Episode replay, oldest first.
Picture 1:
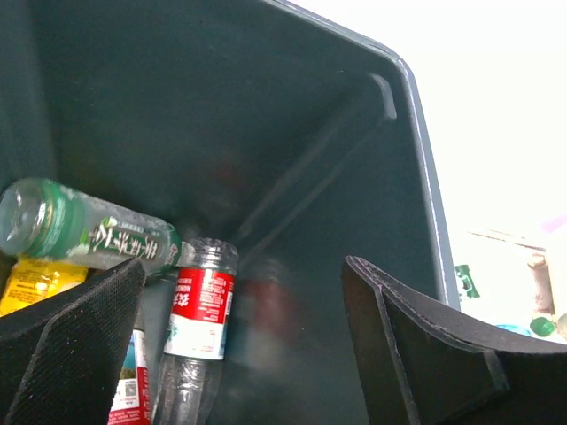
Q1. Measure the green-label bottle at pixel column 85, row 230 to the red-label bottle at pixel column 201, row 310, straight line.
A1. Around 12.8 centimeters.

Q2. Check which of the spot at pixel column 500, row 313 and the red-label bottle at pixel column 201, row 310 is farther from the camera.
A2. the spot at pixel column 500, row 313

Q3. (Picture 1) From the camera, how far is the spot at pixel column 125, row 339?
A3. I'd estimate 12.7 centimeters.

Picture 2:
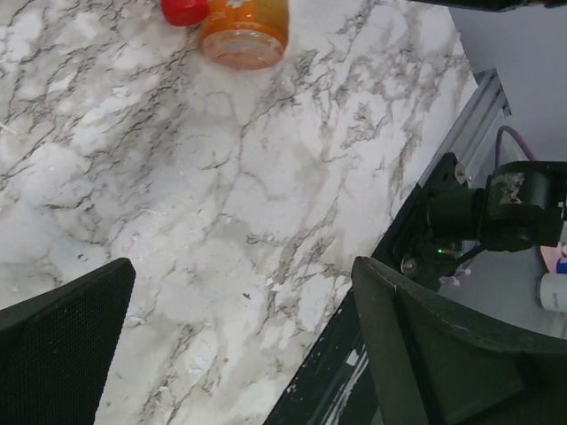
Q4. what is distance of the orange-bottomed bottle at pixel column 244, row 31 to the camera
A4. Roughly 26.0 centimeters from the viewpoint.

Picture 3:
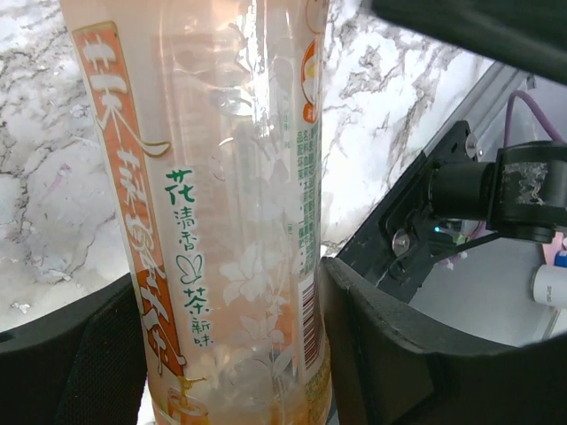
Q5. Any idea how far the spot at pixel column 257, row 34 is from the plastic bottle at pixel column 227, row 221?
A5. They're about 3.6 centimeters apart.

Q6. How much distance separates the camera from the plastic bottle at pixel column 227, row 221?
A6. I'd say 7.9 centimeters.

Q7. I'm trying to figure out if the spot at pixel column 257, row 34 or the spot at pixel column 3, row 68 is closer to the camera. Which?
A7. Pretty sure it's the spot at pixel column 257, row 34.

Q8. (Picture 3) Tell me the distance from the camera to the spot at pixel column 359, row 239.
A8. About 37.4 centimeters.

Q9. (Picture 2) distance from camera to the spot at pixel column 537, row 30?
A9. Looks like 57.6 centimeters.

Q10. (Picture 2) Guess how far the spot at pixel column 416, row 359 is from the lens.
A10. Maybe 9.4 centimeters.

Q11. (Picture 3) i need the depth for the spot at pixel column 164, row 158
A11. Estimated at 7.2 centimeters.

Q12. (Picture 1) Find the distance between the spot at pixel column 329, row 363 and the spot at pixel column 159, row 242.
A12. Best guess: 21.5 centimeters.

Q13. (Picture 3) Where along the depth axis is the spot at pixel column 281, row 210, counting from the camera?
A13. 8.3 centimeters.

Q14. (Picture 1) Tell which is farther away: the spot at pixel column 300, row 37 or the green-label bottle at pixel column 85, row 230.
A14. The green-label bottle at pixel column 85, row 230 is further.

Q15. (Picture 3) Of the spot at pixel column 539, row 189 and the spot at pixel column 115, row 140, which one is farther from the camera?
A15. That's the spot at pixel column 539, row 189.

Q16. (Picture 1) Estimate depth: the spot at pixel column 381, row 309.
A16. Close to 10.7 centimeters.

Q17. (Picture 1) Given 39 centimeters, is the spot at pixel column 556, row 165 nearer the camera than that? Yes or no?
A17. No.

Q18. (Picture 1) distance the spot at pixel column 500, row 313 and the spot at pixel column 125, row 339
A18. About 72.2 centimeters, straight-line.

